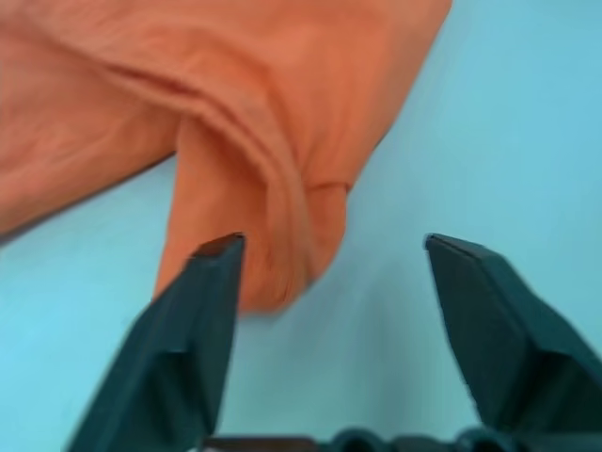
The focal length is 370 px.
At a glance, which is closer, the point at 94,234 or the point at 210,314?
the point at 210,314

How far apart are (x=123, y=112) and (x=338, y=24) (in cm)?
9.6

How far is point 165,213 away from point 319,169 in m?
0.06

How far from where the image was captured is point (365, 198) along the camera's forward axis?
0.496 feet

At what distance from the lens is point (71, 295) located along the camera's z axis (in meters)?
0.13

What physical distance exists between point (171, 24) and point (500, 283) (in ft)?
0.49

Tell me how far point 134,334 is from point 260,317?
67 millimetres

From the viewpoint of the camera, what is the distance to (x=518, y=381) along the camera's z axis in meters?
0.07

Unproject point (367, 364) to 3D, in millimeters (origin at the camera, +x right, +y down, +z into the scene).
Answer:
(22, 46, 122)

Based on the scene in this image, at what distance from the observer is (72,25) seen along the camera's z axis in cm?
15.4

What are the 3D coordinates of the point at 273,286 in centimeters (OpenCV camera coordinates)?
(-0.9, 2.0, 12.3)

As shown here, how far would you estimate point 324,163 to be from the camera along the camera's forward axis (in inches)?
5.53

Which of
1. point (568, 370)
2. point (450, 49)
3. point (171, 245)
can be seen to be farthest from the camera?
point (450, 49)

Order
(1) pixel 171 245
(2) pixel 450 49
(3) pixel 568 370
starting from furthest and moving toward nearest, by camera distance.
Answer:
(2) pixel 450 49
(1) pixel 171 245
(3) pixel 568 370

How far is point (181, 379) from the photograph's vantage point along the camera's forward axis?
0.07m

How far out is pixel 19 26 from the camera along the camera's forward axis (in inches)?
6.35

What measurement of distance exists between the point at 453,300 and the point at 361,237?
0.06 meters

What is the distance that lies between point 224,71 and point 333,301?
0.10 metres

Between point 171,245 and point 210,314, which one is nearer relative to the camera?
point 210,314

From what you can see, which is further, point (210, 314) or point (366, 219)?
point (366, 219)

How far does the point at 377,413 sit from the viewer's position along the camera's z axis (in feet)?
0.38

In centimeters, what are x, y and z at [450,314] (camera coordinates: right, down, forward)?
(3.7, 2.1, 9.1)

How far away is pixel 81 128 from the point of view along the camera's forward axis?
0.15 metres
